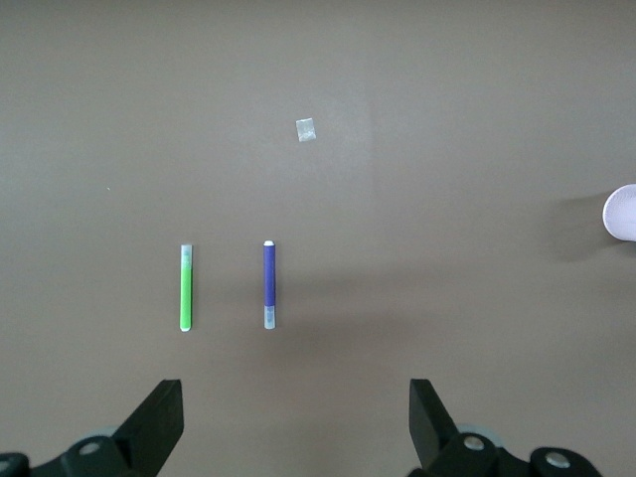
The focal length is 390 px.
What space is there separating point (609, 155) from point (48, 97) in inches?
31.76

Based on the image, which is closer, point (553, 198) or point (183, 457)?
point (553, 198)

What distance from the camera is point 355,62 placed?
534mm

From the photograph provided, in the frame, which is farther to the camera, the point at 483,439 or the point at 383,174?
the point at 383,174

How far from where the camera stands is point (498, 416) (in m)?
0.594

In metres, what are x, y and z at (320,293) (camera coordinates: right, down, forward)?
(-0.001, 0.076, 0.578)

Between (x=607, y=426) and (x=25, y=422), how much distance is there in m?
0.921

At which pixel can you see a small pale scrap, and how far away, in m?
[306, 130], 0.548 m

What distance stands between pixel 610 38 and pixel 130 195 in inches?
27.82

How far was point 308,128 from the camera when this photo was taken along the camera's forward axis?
1.796 feet

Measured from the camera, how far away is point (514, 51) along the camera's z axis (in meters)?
0.525

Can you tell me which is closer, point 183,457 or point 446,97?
point 446,97

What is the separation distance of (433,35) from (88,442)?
58.4cm

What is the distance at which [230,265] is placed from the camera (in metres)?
0.576

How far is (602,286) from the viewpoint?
56.3 cm

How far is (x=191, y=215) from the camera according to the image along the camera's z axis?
0.568 meters

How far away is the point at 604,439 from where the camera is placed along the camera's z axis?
59.4 cm

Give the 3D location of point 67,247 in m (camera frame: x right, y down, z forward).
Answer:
(-0.385, 0.008, 0.580)
